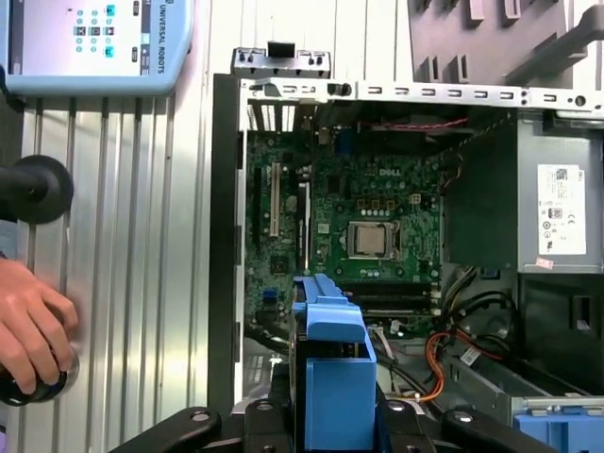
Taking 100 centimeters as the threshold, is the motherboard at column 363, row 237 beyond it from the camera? No
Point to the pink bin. Not found
